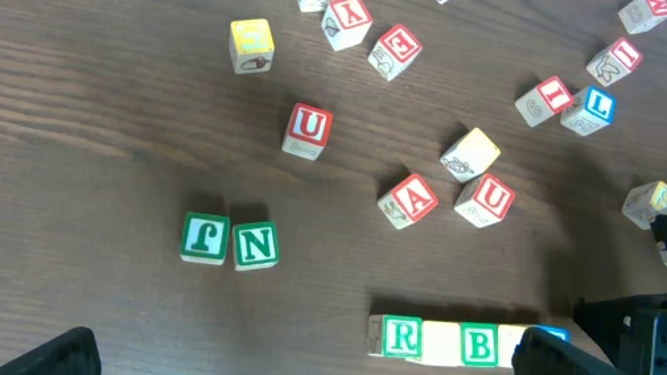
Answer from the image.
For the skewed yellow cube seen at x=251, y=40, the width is 3.4 cm.
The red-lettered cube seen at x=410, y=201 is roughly 3.9 cm across.
